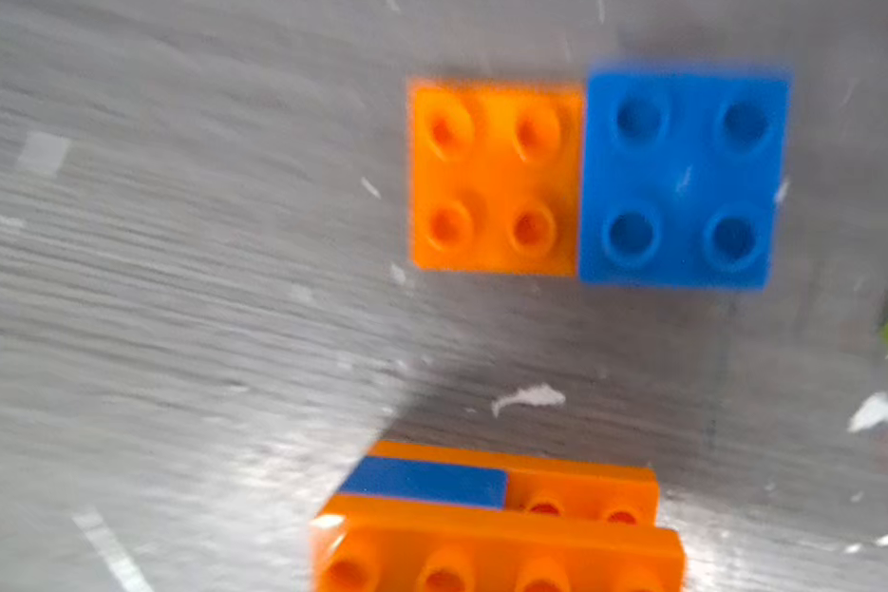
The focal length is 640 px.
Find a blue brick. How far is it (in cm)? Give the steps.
Location: (682, 130)
Edge pixels: (583, 172), (779, 182)
Size in pixels = √((779 − 583)² + (182 − 172)²) = 196 px
Actual size ≈ 3.0 cm
Distance from the camera = focal length × actual size ÷ size in pixels = 640 × 3.0 ÷ 196 = 9.8 cm
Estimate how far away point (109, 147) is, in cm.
13.1
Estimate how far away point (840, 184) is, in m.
0.126
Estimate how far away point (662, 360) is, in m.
0.135
